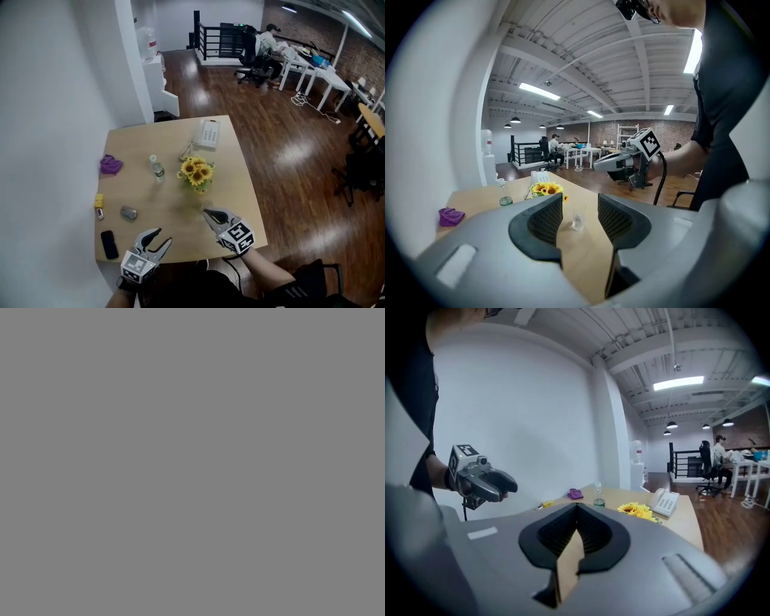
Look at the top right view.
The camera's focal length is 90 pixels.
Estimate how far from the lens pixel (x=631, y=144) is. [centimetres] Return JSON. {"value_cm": 23}
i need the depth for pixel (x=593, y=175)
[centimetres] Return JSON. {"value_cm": 295}
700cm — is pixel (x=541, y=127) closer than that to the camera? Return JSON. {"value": true}
